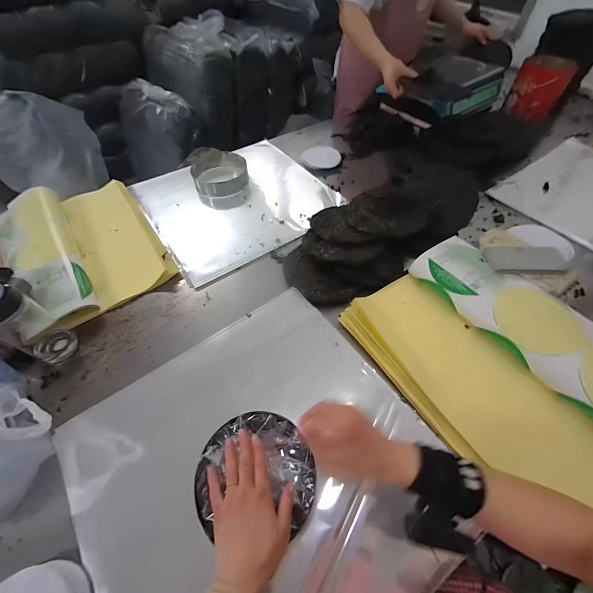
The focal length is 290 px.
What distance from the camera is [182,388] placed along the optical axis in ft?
1.926

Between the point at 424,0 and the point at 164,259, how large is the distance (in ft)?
4.139

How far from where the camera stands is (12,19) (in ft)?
5.070

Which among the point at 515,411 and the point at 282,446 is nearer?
the point at 282,446

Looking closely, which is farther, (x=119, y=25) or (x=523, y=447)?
(x=119, y=25)

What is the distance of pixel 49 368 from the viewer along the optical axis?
23.80 inches

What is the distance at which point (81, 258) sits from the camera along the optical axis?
761 mm

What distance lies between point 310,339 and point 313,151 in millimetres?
757

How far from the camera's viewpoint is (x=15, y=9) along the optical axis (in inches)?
60.57

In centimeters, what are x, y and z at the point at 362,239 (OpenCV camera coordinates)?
(16.0, -13.8, 69.4)

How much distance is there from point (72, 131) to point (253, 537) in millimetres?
2260

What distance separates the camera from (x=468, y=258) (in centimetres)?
66.2

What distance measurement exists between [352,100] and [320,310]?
3.334 ft

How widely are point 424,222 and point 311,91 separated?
1.704 m

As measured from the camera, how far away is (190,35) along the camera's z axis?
5.548 ft

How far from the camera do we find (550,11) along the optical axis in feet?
4.567

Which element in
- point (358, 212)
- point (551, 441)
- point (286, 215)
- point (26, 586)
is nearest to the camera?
point (26, 586)

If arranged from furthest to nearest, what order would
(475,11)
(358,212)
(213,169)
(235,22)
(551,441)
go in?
(235,22) → (475,11) → (213,169) → (358,212) → (551,441)

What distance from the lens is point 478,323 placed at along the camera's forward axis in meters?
0.585

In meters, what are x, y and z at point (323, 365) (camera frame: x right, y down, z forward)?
(0.054, 0.140, 0.582)

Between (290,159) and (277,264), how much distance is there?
47.5 cm

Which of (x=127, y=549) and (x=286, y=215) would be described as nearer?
(x=127, y=549)

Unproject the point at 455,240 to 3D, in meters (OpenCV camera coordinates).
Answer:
(0.391, -0.137, 0.703)
